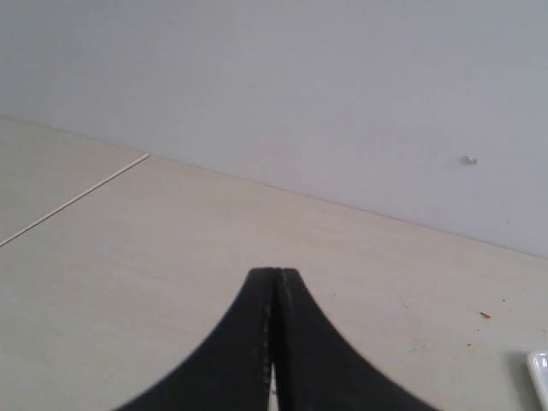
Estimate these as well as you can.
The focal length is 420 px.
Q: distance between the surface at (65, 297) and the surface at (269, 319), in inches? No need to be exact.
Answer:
15 inches.
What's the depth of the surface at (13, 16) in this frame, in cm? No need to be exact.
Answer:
68 centimetres.
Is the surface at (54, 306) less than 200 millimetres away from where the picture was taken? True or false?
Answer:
False.
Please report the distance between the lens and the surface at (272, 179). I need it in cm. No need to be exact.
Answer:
71 centimetres.
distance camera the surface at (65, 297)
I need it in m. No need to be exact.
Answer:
0.41 metres.
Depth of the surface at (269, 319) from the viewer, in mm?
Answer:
92 millimetres.
